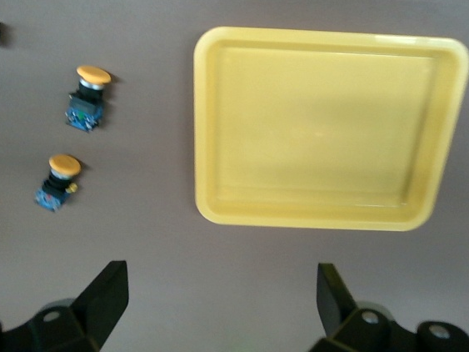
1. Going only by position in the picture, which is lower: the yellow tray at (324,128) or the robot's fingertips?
the robot's fingertips
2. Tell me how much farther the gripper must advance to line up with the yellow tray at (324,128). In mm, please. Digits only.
286
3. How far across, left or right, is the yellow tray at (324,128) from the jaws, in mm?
right by 118
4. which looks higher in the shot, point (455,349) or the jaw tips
the jaw tips
